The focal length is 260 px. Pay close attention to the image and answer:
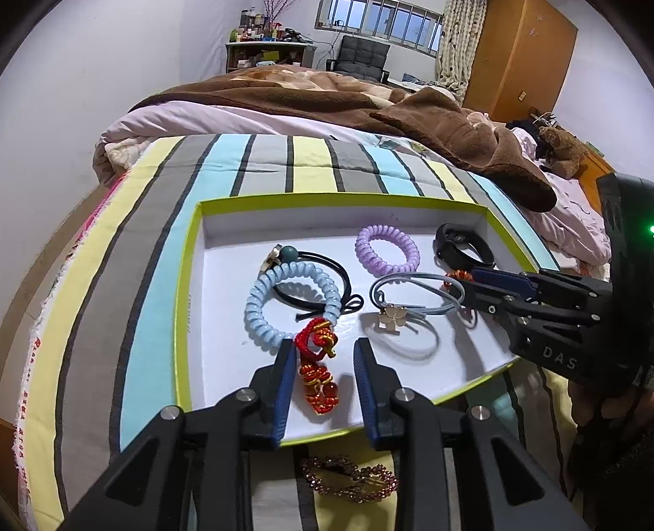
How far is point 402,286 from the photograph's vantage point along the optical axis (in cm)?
17.8

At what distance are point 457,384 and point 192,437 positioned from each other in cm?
14.7

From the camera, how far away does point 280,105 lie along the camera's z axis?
550 millimetres

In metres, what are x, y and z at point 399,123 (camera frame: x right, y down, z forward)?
(0.173, -0.344, 0.531)

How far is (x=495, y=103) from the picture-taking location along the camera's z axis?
4.270ft

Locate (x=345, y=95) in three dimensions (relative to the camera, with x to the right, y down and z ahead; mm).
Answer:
(53, -487, 613)

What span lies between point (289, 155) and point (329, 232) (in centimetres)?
13.6

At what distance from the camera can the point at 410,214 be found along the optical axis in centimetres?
21.5

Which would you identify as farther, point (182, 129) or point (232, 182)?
point (182, 129)

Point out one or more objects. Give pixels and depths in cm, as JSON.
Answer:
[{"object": "white tray", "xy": [227, 368], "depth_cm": 12.0}]

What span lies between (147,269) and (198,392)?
0.331 ft

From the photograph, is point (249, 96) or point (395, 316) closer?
point (395, 316)

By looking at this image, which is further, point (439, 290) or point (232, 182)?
point (232, 182)

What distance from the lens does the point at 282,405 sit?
7.8 centimetres

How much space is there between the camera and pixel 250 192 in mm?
225

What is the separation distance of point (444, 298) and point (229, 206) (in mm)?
168

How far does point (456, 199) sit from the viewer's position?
299 mm

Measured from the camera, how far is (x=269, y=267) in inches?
6.04
